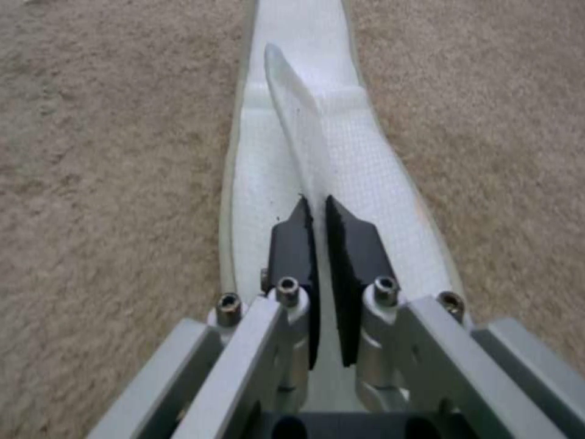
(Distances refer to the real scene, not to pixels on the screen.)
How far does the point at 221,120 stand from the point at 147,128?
51 millimetres

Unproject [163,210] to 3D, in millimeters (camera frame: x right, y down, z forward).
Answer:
(-78, -4, 178)

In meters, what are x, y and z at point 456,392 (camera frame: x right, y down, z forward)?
(0.034, 0.027, 0.061)

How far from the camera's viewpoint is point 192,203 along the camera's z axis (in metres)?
0.182

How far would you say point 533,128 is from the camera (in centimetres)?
25.0

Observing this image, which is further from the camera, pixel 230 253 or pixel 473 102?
pixel 473 102

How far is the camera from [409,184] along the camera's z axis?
19.1cm

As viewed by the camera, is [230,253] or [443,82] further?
[443,82]

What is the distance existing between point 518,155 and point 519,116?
0.146 feet

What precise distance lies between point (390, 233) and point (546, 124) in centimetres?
19.5

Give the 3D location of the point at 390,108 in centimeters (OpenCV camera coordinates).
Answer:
(8.1, -6.8, 24.4)

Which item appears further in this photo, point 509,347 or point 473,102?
point 473,102

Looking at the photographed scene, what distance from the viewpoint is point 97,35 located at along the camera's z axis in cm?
25.7

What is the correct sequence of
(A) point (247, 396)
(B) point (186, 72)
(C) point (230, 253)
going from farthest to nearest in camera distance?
1. (B) point (186, 72)
2. (C) point (230, 253)
3. (A) point (247, 396)

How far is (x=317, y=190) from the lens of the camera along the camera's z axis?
147 millimetres

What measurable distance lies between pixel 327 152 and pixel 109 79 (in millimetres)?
175

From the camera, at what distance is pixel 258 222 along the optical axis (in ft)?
0.560

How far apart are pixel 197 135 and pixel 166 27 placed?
0.119 metres

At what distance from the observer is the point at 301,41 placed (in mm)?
256

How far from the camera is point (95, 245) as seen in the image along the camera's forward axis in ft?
0.533

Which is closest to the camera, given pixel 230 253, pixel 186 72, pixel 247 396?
pixel 247 396

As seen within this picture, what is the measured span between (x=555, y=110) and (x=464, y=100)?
0.087 metres

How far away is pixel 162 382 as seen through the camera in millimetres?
63
